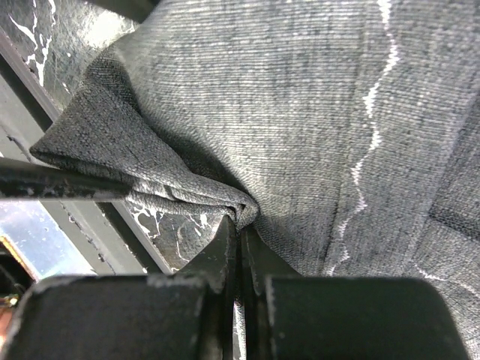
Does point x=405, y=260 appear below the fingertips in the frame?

Yes

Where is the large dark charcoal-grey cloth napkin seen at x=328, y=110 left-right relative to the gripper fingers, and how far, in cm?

Right: 2.7 centimeters

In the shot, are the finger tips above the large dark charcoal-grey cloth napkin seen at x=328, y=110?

No

